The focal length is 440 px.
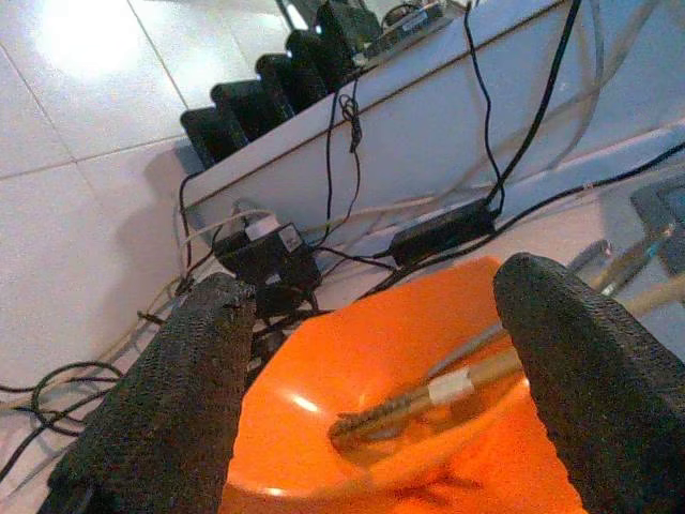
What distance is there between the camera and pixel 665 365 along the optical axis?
0.200 feet

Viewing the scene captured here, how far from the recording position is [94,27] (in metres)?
0.71

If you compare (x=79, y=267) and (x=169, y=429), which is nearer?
(x=169, y=429)

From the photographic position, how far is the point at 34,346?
1.706 ft

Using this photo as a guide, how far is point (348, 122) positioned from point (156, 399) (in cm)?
52.8

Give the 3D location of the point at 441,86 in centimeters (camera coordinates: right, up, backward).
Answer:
(10.8, 19.6, -49.0)

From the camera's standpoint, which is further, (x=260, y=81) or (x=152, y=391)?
(x=260, y=81)

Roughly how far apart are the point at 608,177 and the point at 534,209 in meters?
0.08

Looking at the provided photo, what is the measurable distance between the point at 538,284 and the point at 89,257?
654 millimetres

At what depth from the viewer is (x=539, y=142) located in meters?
0.48

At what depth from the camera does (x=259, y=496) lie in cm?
18.6

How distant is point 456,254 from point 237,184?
37.8 centimetres

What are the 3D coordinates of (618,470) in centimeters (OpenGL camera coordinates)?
(3.9, -3.1, -6.2)

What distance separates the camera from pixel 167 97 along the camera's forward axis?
2.578ft

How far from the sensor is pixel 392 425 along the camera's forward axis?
23.4 cm

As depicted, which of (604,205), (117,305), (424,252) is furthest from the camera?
(117,305)

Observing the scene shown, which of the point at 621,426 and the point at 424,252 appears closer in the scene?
the point at 621,426

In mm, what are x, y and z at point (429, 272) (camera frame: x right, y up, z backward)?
(93, -16, -484)

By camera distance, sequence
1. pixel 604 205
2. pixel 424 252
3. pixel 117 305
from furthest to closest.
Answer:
pixel 117 305, pixel 424 252, pixel 604 205

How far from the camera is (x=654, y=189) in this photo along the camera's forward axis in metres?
0.40

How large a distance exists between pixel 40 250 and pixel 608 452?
0.66 m

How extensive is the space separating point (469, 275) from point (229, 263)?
1.282ft

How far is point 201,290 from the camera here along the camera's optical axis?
0.09m
